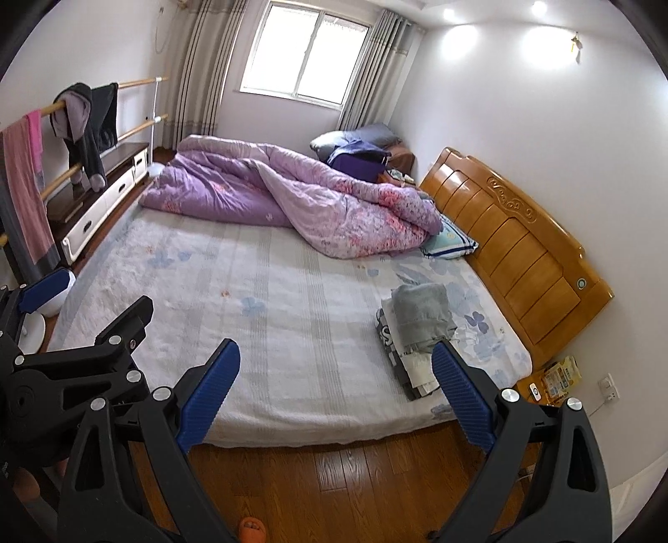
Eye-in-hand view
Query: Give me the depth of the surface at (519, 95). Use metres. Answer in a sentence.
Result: The camera sees the surface at (519, 95) at a depth of 1.178 metres.
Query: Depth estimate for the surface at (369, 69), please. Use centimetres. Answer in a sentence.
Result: From where the picture was taken, the surface at (369, 69) is about 259.3 centimetres away.
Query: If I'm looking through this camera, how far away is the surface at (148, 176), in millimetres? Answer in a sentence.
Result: The range from the camera to the surface at (148, 176) is 2054 millimetres.
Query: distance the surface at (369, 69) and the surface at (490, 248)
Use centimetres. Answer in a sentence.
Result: The distance from the surface at (369, 69) to the surface at (490, 248) is 283.3 centimetres.
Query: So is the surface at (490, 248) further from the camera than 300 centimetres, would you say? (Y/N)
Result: N
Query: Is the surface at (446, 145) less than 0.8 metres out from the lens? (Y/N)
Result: N
